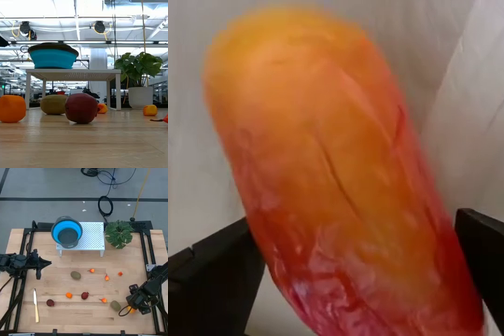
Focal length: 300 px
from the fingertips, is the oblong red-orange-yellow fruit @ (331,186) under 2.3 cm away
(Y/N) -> N
